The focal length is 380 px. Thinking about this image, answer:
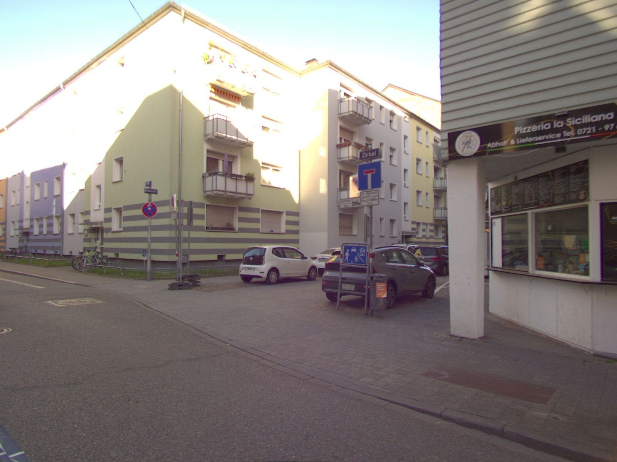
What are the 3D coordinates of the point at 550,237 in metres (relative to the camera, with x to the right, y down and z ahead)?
(4.79, 0.12, 7.90)

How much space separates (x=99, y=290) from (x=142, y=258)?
520 cm

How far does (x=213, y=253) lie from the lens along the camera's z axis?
19.4 meters

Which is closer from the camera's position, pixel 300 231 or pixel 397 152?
pixel 300 231

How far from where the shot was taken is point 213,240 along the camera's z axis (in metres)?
19.4

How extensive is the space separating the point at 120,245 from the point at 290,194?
1031cm

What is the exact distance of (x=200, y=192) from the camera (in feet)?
61.9

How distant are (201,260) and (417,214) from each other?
2127 cm

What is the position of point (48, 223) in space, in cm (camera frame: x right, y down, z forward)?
(-1950, -57, 2793)

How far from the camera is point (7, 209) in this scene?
35535 millimetres

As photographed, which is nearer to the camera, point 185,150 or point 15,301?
point 15,301

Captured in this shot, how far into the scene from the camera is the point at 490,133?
596 cm

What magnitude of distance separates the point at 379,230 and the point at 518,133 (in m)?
22.9

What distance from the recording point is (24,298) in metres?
9.87

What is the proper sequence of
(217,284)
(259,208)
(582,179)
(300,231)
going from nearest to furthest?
(582,179) < (217,284) < (259,208) < (300,231)

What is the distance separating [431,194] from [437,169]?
366 centimetres

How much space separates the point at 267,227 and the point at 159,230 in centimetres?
677

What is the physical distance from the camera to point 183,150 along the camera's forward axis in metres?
18.1

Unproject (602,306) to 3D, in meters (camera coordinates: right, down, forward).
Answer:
(4.10, 1.02, 5.59)

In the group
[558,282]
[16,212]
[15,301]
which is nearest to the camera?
[558,282]

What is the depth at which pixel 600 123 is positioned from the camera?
16.9 ft

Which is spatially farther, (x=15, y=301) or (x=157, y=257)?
(x=157, y=257)

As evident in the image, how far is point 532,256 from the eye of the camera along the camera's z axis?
727 centimetres
